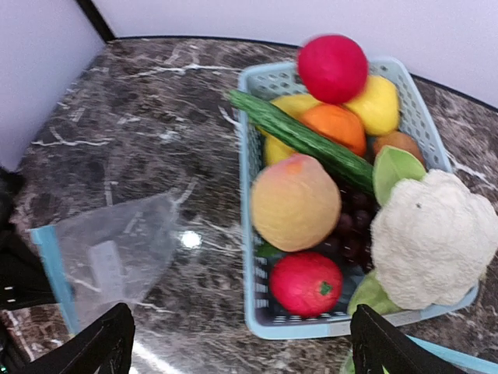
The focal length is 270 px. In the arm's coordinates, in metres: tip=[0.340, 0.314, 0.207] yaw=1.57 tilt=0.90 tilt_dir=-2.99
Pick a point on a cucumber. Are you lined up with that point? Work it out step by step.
Cucumber: at (338, 160)
Spot straight below the gripper: (275, 311)
Gap right in the image ~ 0.069 m
Gap up in the image ~ 0.131 m
Image right, in the arm's axes = (cos(yaw), sin(yaw)) = (cos(1.57), sin(1.57)) = (0.001, 1.000)
Image up, in the arm's axes = (-sin(yaw), cos(yaw)) = (-1.000, 0.001)
Move = gap right * image right + gap up * image up = 0.069 * (0.001, 1.000) + 0.131 * (-1.000, 0.001) = (-0.131, 0.069) m
Goal = tip + move = (0.340, 0.314) + (-0.131, 0.069) = (0.209, 0.383) m
Distance to move = sqrt((-0.131)**2 + 0.069**2) = 0.148 m
Lined up (within 0.02 m)? 0.148 >= 0.02, so no
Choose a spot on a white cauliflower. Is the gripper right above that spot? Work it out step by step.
White cauliflower: at (434, 231)
Spot straight below the gripper: (275, 311)
Gap right in the image ~ 0.121 m
Gap up in the image ~ 0.043 m
Image right, in the arm's axes = (cos(yaw), sin(yaw)) = (cos(1.57), sin(1.57)) = (0.001, 1.000)
Image up, in the arm's axes = (-sin(yaw), cos(yaw)) = (-1.000, 0.001)
Move = gap right * image right + gap up * image up = 0.121 * (0.001, 1.000) + 0.043 * (-1.000, 0.001) = (-0.043, 0.121) m
Goal = tip + move = (0.340, 0.314) + (-0.043, 0.121) = (0.297, 0.435) m
Distance to move = sqrt((-0.043)**2 + 0.121**2) = 0.128 m
Lined up (within 0.02 m)? 0.128 >= 0.02, so no
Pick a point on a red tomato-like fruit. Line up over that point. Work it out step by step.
Red tomato-like fruit: at (332, 64)
Spot straight below the gripper: (275, 311)
Gap right in the image ~ 0.077 m
Gap up in the image ~ 0.215 m
Image right, in the arm's axes = (cos(yaw), sin(yaw)) = (cos(1.57), sin(1.57)) = (0.001, 1.000)
Image up, in the arm's axes = (-sin(yaw), cos(yaw)) = (-1.000, 0.001)
Move = gap right * image right + gap up * image up = 0.077 * (0.001, 1.000) + 0.215 * (-1.000, 0.001) = (-0.215, 0.077) m
Goal = tip + move = (0.340, 0.314) + (-0.215, 0.077) = (0.125, 0.391) m
Distance to move = sqrt((-0.215)**2 + 0.077**2) = 0.228 m
Lined up before moving (within 0.02 m)? 0.228 >= 0.02, so no
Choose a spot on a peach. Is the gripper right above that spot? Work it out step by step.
Peach: at (294, 196)
Spot straight below the gripper: (275, 311)
Gap right in the image ~ 0.024 m
Gap up in the image ~ 0.082 m
Image right, in the arm's axes = (cos(yaw), sin(yaw)) = (cos(1.57), sin(1.57)) = (0.001, 1.000)
Image up, in the arm's axes = (-sin(yaw), cos(yaw)) = (-1.000, 0.001)
Move = gap right * image right + gap up * image up = 0.024 * (0.001, 1.000) + 0.082 * (-1.000, 0.001) = (-0.082, 0.024) m
Goal = tip + move = (0.340, 0.314) + (-0.082, 0.024) = (0.258, 0.338) m
Distance to move = sqrt((-0.082)**2 + 0.024**2) = 0.085 m
Lined up (within 0.02 m)? 0.085 >= 0.02, so no
